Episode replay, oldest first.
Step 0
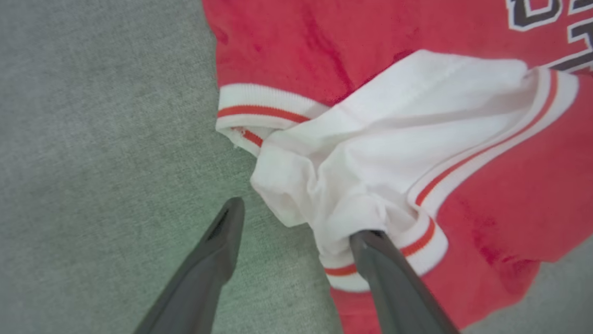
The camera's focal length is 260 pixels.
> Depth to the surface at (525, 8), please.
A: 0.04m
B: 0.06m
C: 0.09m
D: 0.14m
D
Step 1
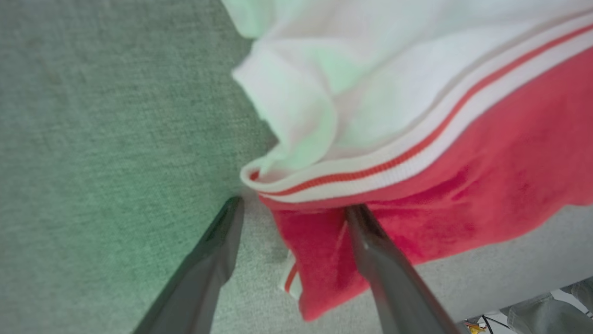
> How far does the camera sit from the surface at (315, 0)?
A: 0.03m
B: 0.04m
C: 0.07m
C
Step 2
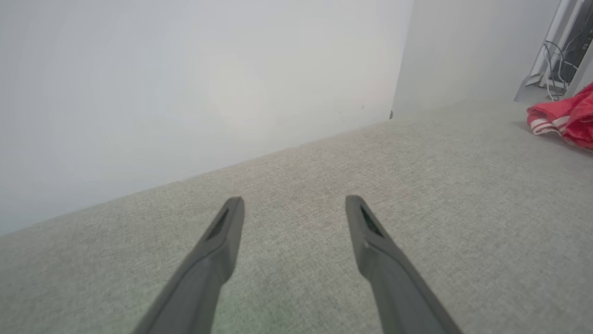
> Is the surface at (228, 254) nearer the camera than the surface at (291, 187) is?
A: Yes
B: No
A
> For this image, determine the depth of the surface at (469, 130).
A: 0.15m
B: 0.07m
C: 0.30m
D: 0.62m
C
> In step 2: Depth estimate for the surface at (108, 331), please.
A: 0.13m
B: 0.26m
A
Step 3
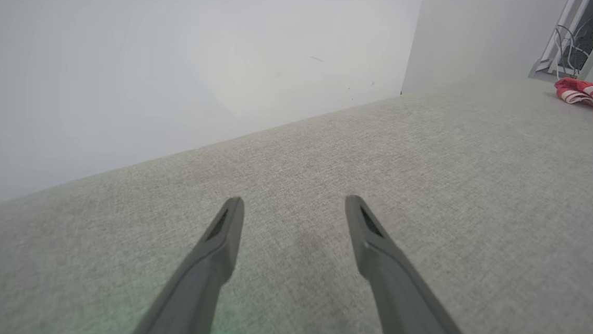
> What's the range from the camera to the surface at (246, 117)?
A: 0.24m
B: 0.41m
B
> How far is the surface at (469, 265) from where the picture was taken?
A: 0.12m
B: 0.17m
A
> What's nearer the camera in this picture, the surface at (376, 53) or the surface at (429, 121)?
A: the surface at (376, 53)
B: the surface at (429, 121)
B
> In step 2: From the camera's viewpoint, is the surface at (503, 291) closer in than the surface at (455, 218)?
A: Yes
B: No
A
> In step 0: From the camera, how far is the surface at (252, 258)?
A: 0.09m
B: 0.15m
B
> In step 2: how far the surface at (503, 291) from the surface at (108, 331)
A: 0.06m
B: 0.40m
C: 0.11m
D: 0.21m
D
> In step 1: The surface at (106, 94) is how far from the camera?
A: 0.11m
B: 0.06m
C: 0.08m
C
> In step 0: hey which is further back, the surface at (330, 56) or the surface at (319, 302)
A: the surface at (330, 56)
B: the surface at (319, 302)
B
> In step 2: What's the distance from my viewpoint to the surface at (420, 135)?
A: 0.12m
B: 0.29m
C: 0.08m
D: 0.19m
B
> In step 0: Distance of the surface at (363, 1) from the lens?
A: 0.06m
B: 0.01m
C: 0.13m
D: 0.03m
C
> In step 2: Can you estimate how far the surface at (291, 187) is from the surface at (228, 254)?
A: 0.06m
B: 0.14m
B
